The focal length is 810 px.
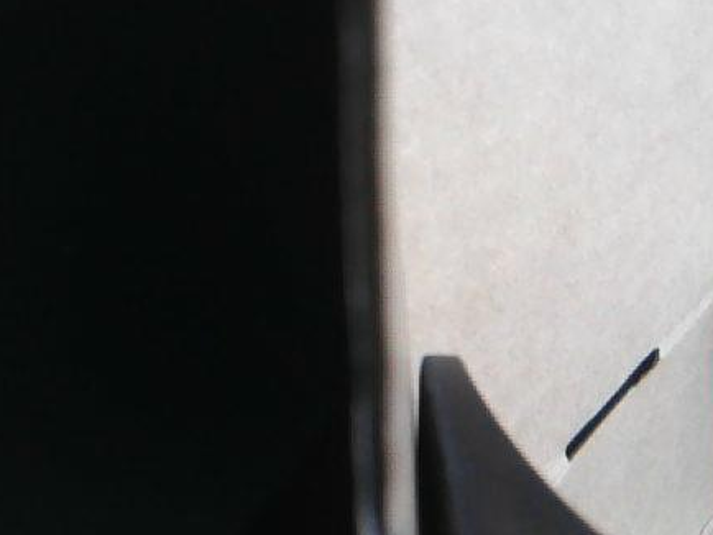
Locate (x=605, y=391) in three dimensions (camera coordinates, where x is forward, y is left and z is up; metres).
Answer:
(0.230, -0.071, -0.035)

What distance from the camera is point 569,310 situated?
0.680 ft

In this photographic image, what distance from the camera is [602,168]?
0.669ft

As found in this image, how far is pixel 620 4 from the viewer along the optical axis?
0.635ft

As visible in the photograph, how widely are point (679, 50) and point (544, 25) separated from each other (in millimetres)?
63

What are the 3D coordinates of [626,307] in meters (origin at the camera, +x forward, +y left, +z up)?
(0.229, -0.077, -0.011)

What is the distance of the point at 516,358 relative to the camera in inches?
7.70

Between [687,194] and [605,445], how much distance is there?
7.9 cm

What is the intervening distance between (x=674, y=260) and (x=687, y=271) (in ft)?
0.038

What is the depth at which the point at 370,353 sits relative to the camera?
0.538 ft

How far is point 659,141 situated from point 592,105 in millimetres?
37

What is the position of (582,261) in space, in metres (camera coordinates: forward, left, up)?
(0.207, -0.058, 0.001)

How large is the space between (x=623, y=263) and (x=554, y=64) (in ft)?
0.221

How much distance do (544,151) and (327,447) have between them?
11.5 centimetres

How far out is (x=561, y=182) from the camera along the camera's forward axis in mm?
193

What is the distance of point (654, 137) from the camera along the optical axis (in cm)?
21.9

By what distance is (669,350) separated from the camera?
25.5 centimetres

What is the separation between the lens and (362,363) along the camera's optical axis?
16.2cm
